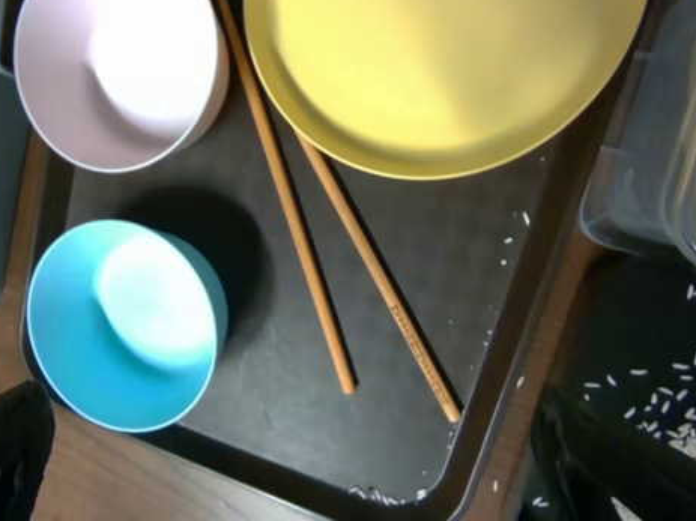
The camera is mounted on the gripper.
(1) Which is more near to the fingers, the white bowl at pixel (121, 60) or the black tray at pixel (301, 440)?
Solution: The black tray
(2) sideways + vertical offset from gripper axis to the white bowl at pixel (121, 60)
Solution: Left: 10.2 cm / up: 5.3 cm
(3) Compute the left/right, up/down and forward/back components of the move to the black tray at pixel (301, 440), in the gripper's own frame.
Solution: Right: 0.9 cm / down: 15.9 cm / forward: 15.0 cm
